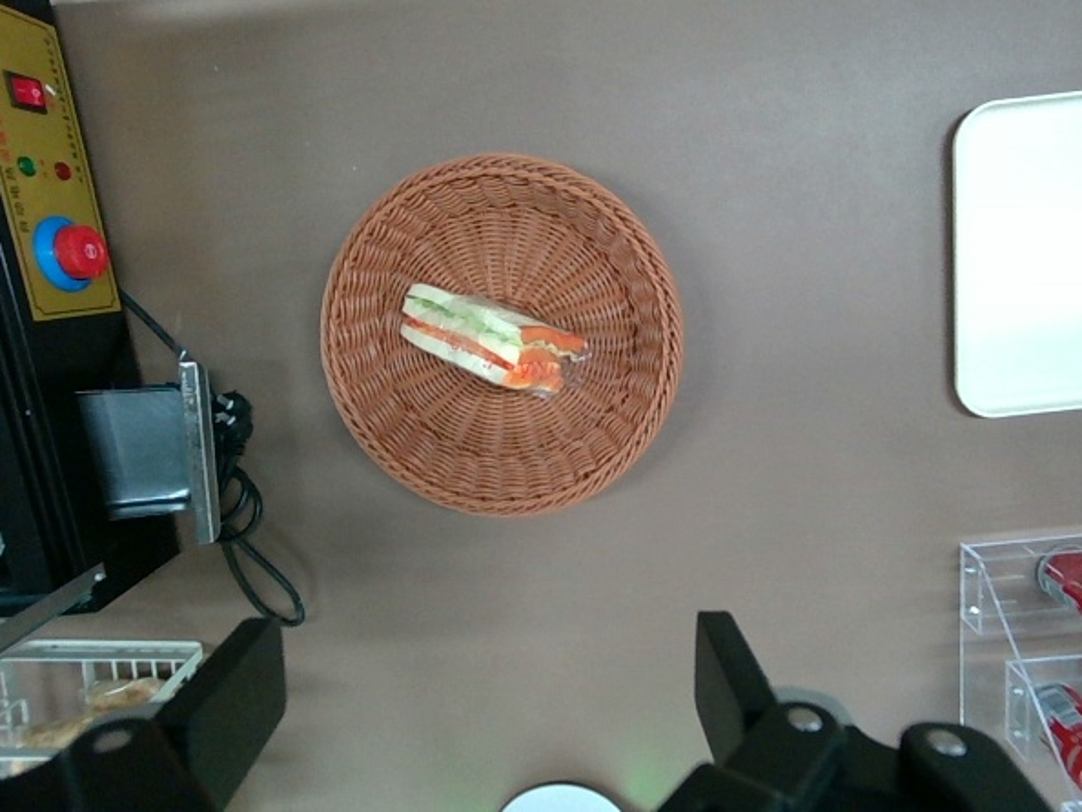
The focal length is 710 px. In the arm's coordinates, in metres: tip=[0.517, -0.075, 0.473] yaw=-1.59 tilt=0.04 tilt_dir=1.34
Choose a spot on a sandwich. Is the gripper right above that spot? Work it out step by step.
Sandwich: at (496, 343)
Where the gripper would land: (590, 361)
Offset right in the picture ≈ -0.073 m
Offset up in the picture ≈ 0.022 m
Picture right, in the arm's axes = (cos(yaw), sin(yaw)) = (cos(-1.59), sin(-1.59)) = (-0.019, -1.000)
Picture up, in the arm's axes = (-sin(yaw), cos(yaw)) = (1.000, -0.019)
Move = offset right * picture right + offset up * picture up = -0.073 * (-0.019, -1.000) + 0.022 * (1.000, -0.019) = (0.023, 0.073) m
New position = tip + move = (0.517, -0.075) + (0.023, 0.073) = (0.540, -0.002) m
Distance to move = sqrt(0.023^2 + 0.073^2) = 0.077 m
Lined up (within 0.02 m)? 0.077 >= 0.02, so no
